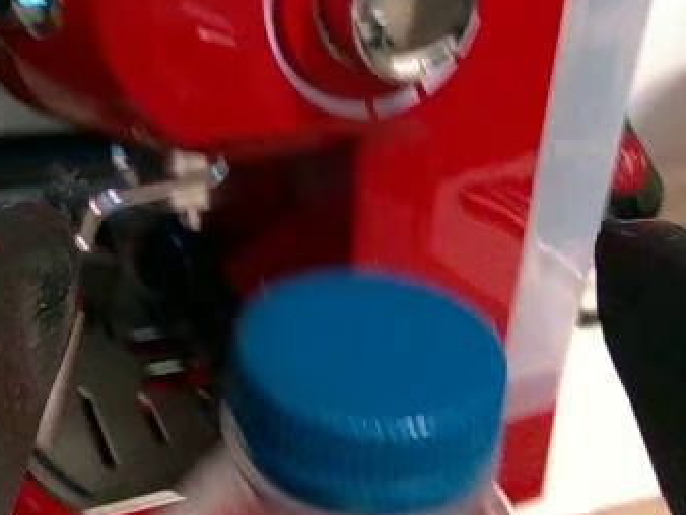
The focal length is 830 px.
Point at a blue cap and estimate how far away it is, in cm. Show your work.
Location: (364, 368)
Edge pixels: (228, 377), (502, 413)
Size in pixels = √((502 - 228)² + (413 - 377)²) = 276 px
Physical size ≈ 2.9 cm
Depth = focal length · physical size / size in pixels = 830 · 2.9 / 276 = 8.7 cm
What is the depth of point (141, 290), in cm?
40.2
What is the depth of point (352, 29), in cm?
22.0
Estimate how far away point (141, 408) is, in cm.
34.9
